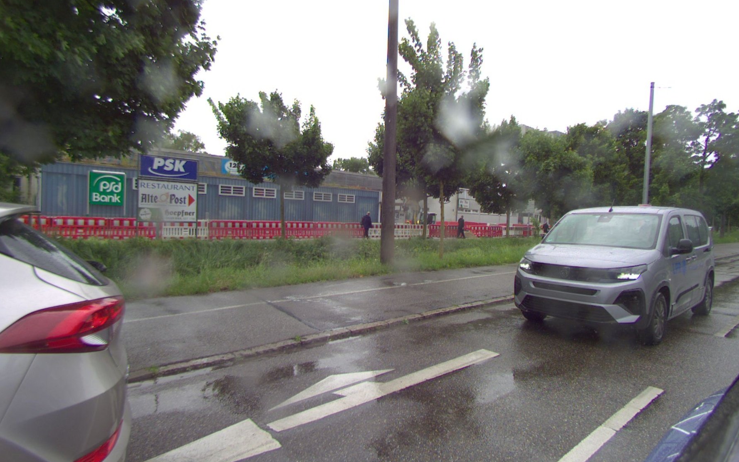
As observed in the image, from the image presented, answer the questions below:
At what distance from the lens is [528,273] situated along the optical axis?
604 cm

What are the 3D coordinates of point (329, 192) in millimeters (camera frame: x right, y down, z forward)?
(-3820, -3513, 38939)

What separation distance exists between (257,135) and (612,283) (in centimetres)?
1429

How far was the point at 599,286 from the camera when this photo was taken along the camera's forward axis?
5.22 meters

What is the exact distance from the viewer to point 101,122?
266 inches

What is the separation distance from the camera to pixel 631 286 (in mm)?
5182

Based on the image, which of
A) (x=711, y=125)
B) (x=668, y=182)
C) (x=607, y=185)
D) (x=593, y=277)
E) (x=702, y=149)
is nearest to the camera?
(x=593, y=277)

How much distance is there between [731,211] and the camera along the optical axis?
5317cm

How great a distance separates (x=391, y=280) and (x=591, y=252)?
479cm

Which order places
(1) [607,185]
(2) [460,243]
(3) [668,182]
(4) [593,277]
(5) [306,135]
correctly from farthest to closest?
(1) [607,185], (3) [668,182], (2) [460,243], (5) [306,135], (4) [593,277]

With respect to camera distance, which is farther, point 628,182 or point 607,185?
point 628,182

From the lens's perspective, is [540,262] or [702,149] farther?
[702,149]

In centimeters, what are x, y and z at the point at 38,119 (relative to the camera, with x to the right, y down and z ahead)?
(-508, -164, 609)

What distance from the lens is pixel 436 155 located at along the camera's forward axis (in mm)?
12254

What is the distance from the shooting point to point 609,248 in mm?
5633

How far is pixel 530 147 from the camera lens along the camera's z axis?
62.1 ft

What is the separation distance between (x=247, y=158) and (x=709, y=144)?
42224mm

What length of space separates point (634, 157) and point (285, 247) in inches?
1929

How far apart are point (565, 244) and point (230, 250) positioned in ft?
39.9

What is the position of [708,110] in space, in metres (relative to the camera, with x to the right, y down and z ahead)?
(30.91, -10.61, 38.79)

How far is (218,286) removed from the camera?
797 centimetres

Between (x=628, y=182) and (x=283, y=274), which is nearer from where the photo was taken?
(x=283, y=274)

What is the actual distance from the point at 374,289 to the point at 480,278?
11.1 feet
